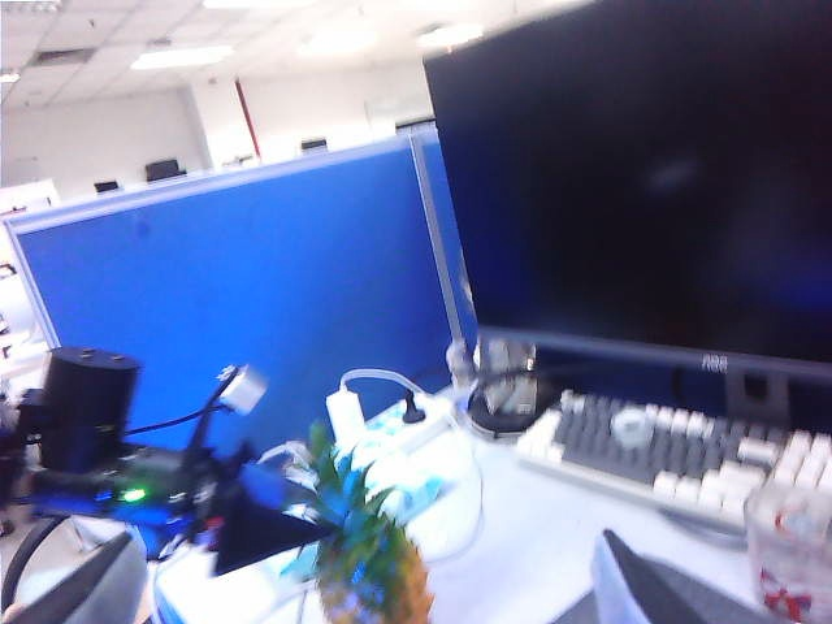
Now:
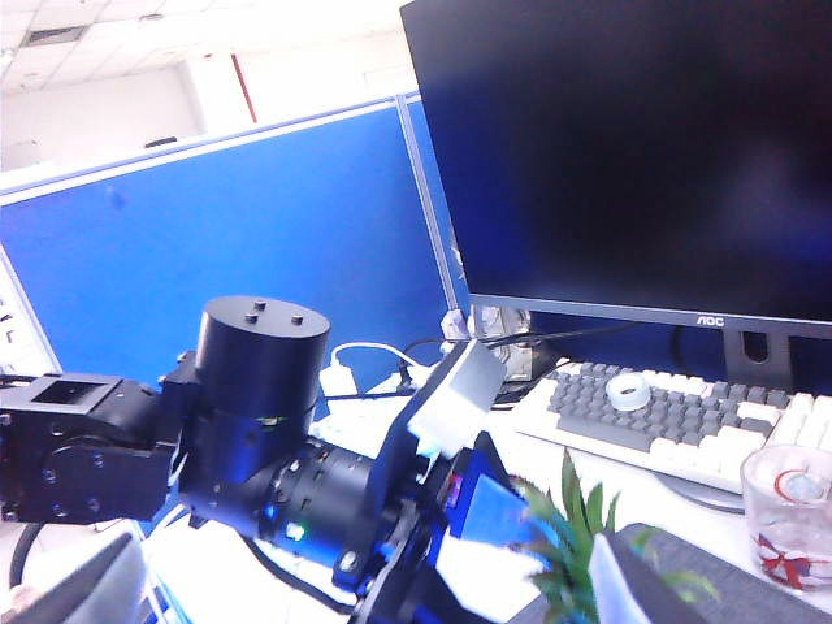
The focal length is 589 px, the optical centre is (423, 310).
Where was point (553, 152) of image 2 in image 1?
[565, 197]
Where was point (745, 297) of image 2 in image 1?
[747, 339]
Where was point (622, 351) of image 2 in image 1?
[625, 384]
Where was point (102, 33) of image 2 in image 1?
[109, 55]
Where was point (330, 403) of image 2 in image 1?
[336, 428]
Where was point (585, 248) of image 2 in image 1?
[594, 288]
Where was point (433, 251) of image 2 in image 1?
[440, 284]
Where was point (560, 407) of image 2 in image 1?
[565, 438]
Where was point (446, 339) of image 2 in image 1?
[451, 370]
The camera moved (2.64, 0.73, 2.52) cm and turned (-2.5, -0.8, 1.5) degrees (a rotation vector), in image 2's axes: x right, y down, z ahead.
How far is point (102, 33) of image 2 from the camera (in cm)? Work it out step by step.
In image 1: (109, 55)
Lens distortion: small
Without the rotation = (109, 55) rotated by (2.5, 0.8, -1.5) degrees = (106, 34)
Shift in x = 106 - 102 = 4 px, too small to triangulate
Depth by eye: about 448.3 cm
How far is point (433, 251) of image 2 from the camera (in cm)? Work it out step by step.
In image 1: (440, 284)
Lens distortion: small
Without the rotation = (440, 284) rotated by (2.5, 0.8, -1.5) degrees = (447, 258)
Shift in x = 447 - 433 = 14 px
Pixels from centre = 447 - 423 = 24 px
Depth = (focal length * move right - pixels from centre * move ahead) / shift = (589 * 2.64 - 24 * 2.52) / 14 = (1554.96 - 60.48) / 14 = 1494.48 / 14 = 106.7 cm
